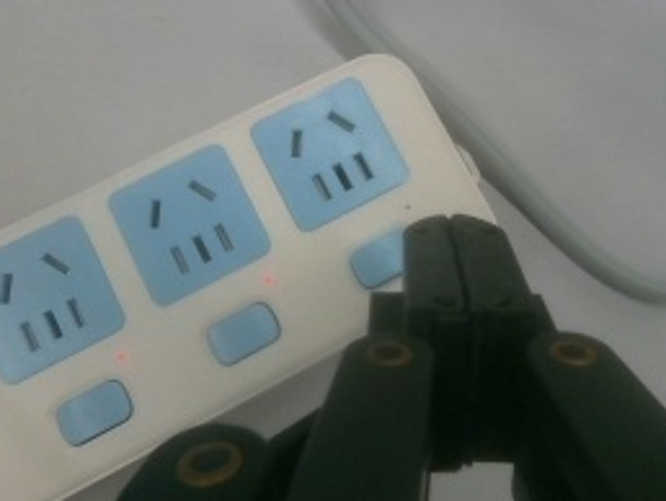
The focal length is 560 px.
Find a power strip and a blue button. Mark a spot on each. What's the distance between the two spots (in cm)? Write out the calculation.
Power strip: pixel (68, 344), depth ≈ 14.4 cm
Blue button: pixel (96, 409), depth ≈ 14.2 cm
Difference across the image ≈ 1.8 cm
Depth difference = 14.4 − 14.2 = 0.2 cm
Distance = √(difference across the image² + depth difference²) = √(1.8² + 0.2²) = 1.8 cm
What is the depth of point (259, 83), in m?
0.187
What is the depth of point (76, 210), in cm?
14.9
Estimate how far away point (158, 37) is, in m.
0.188
